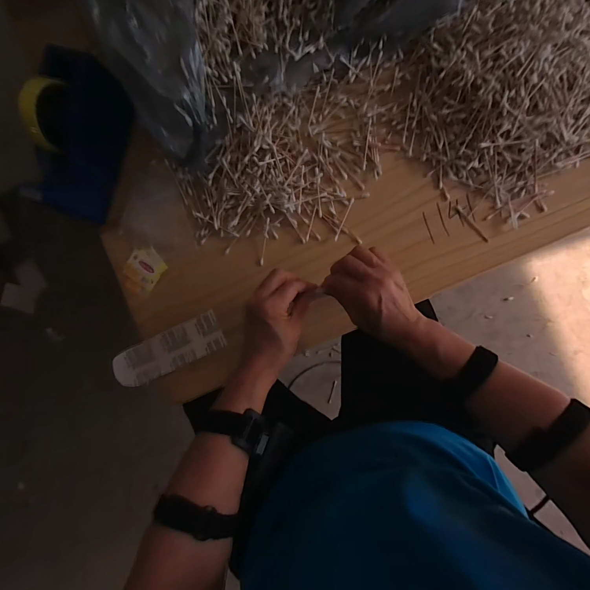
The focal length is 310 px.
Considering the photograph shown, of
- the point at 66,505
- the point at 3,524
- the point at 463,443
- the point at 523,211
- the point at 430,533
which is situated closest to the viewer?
the point at 430,533

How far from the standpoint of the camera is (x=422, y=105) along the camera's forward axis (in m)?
0.442

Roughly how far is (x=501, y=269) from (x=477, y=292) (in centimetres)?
9.2

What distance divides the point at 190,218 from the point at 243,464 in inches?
13.54

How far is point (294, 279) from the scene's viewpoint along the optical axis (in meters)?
0.368

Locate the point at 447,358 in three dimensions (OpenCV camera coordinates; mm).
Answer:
(155, 64, 317)

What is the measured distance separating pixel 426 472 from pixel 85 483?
1.409 metres

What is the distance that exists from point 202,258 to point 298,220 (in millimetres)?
155

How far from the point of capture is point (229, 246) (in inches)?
18.50

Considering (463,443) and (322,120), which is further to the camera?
(322,120)

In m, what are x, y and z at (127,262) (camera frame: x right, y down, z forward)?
(-0.256, -0.049, 0.479)

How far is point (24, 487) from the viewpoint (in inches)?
39.59

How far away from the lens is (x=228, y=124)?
1.478 feet

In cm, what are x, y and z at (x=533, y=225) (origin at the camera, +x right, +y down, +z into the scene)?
(33.5, -9.7, 44.0)

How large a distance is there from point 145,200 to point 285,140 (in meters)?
0.231

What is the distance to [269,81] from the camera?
42.1 cm

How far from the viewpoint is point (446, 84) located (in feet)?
1.404

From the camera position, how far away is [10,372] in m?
1.110

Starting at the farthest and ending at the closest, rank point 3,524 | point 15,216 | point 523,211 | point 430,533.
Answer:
point 3,524 → point 15,216 → point 523,211 → point 430,533

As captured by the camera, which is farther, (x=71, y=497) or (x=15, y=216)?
(x=71, y=497)

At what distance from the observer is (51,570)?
113.3 centimetres

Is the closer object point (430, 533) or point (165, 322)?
point (430, 533)

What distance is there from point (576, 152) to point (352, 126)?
1.022 feet
